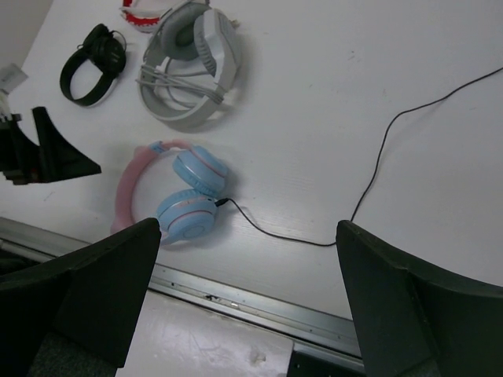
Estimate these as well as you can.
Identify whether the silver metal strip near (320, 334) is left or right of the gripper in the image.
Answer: The silver metal strip near (320, 334)? right.
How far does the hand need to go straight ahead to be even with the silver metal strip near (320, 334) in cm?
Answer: 3.1 cm.
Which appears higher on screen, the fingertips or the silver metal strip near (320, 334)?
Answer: In the shot, the fingertips appear higher than the silver metal strip near (320, 334).
